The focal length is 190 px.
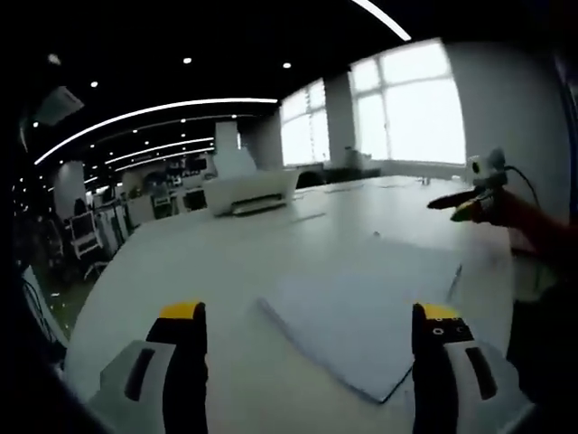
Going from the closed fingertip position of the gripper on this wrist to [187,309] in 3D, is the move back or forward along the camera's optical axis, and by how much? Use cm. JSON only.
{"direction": "back", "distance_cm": 4.6}

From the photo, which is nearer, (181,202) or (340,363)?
(340,363)

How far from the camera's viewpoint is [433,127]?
1.830 m

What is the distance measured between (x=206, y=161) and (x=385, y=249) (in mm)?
6480

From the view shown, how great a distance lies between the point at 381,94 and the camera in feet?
7.423

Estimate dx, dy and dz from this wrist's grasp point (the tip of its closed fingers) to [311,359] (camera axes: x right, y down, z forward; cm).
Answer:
(0.8, 8.7, 2.3)

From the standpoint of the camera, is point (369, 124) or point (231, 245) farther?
point (369, 124)

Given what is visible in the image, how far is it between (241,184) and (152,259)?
0.478m

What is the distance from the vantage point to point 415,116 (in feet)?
6.465

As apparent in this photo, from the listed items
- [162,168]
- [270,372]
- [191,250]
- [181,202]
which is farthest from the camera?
[162,168]

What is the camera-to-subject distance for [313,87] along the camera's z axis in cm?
336.3

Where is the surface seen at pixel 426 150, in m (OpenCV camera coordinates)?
(1.573, -0.865, 2.008)

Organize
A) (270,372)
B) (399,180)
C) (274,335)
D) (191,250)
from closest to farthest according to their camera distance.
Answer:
(270,372)
(274,335)
(191,250)
(399,180)

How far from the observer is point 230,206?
77.1 cm

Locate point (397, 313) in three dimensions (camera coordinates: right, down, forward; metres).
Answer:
(0.112, 0.116, 0.191)

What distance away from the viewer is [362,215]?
59.9 cm

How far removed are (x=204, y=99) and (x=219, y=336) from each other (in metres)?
4.313

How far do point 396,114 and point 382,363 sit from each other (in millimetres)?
2873

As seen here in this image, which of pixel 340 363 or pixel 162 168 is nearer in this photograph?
pixel 340 363

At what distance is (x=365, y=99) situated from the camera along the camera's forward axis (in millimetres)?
2526

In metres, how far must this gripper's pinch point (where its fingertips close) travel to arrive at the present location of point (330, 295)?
0.138

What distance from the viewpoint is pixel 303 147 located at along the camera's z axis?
13.357 feet

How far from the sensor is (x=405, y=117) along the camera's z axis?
211.0 cm

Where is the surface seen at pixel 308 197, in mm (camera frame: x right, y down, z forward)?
(14, -101, 979)

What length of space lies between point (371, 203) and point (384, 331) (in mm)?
634

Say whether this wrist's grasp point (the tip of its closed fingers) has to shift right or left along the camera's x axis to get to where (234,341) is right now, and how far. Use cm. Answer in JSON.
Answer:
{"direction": "left", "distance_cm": 7.7}

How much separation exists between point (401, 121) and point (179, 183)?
226.93 inches
